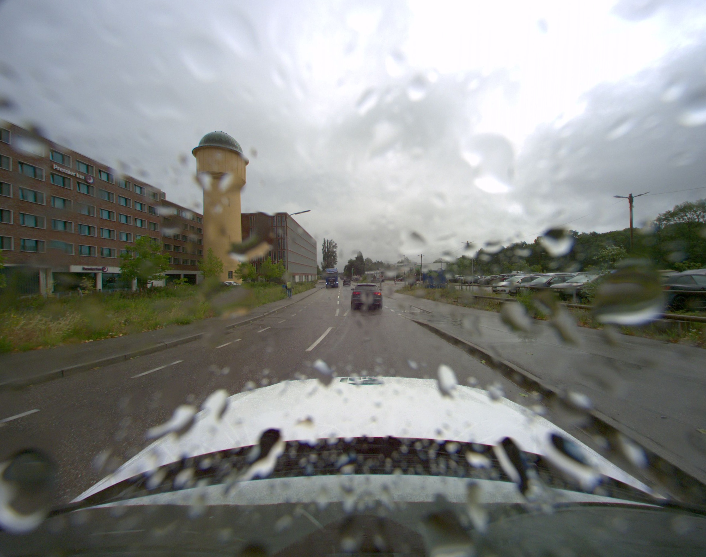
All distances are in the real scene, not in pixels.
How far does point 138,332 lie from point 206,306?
384 centimetres

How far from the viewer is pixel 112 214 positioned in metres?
43.2

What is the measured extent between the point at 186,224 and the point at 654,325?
8260 centimetres

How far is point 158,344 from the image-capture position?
6413 millimetres

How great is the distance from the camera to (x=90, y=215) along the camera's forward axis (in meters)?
39.5

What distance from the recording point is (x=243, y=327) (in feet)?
30.3

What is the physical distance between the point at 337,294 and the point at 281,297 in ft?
23.0

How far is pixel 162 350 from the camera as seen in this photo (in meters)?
6.29

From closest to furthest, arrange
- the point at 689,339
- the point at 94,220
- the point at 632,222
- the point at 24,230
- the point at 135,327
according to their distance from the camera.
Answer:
1. the point at 689,339
2. the point at 135,327
3. the point at 632,222
4. the point at 24,230
5. the point at 94,220

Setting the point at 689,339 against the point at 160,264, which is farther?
the point at 160,264

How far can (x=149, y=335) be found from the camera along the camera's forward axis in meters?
7.14

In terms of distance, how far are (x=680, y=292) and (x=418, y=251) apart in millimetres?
22938

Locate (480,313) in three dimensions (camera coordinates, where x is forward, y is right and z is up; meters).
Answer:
(10.82, 5.00, -1.48)

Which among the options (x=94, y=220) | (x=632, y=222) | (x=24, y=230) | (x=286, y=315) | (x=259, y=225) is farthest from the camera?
(x=259, y=225)

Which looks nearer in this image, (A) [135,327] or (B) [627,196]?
(A) [135,327]

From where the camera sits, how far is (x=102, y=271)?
127 feet

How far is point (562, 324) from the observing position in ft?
25.0

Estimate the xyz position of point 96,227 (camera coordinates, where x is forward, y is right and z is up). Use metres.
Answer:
(40.42, -39.94, 7.46)

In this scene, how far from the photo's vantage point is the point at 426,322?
28.1ft

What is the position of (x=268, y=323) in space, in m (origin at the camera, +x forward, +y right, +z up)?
(10.00, -3.37, -1.75)

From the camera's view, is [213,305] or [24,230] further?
[24,230]

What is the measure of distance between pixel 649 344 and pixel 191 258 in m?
83.1

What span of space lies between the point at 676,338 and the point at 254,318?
1250 cm
